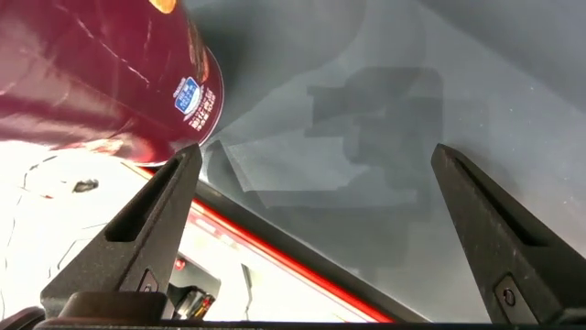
Prompt: Pixel column 576, row 210 vs pixel column 135, row 86, which is nearer the lens?
Response: Pixel column 135, row 86.

Prompt: Which is closer to the camera if you compare the can at pixel column 101, row 82 and pixel column 375, row 74?
Response: The can at pixel column 101, row 82.

Prompt: Determine the additional camera distance of pixel column 575, row 159 over pixel column 83, row 127.
Response: Roughly 76 mm.

